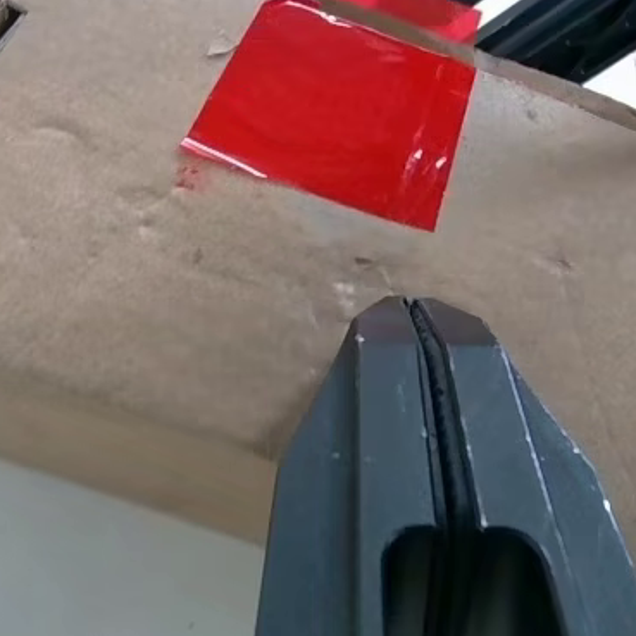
Query: Before I pick it up, is the red tape at pixel (323, 106) wider than 8 cm?
Result: No.
Query: What's the straight distance from the red tape at pixel (323, 106) over to the cardboard at pixel (78, 316)? No need to be exact. Answer in a sentence.
Result: The distance of the red tape at pixel (323, 106) from the cardboard at pixel (78, 316) is about 6 cm.
Query: What is the depth value of the red tape at pixel (323, 106)? No need to be exact. Answer in a sentence.
Result: The red tape at pixel (323, 106) has a depth from the camera of 13 cm.
